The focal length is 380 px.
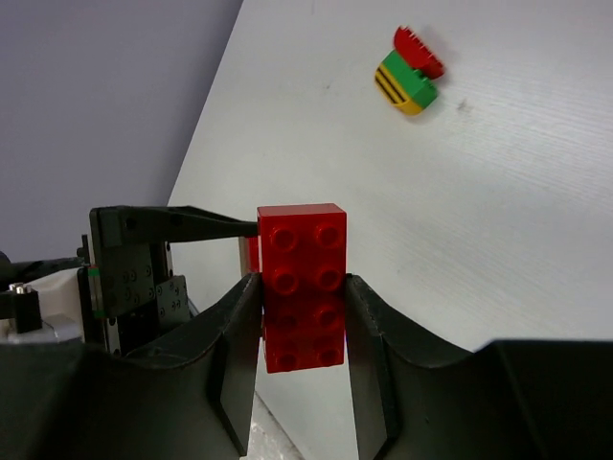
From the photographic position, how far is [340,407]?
16.89 inches

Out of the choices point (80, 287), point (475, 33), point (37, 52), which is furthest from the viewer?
point (37, 52)

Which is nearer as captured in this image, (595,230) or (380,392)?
(380,392)

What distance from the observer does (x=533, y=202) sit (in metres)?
0.324

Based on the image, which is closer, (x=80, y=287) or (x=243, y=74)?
(x=80, y=287)

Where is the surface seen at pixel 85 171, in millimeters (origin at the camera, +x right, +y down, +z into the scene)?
(-396, -104, 682)

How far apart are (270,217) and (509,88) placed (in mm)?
324

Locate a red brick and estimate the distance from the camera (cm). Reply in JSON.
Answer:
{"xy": [302, 240], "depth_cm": 13.3}

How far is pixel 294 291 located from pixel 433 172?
299mm

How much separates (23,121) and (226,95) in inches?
12.73

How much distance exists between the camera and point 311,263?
136 mm

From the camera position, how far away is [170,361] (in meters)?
0.061

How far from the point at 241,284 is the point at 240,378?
3.7cm

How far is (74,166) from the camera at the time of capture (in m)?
0.666

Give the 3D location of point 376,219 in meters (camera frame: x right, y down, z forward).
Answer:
(0.083, -0.010, 0.428)

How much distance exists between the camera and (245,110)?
62.2 centimetres

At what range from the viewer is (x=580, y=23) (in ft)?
1.037

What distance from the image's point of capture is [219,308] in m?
0.103

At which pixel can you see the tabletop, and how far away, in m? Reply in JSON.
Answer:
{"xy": [498, 210], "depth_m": 0.342}
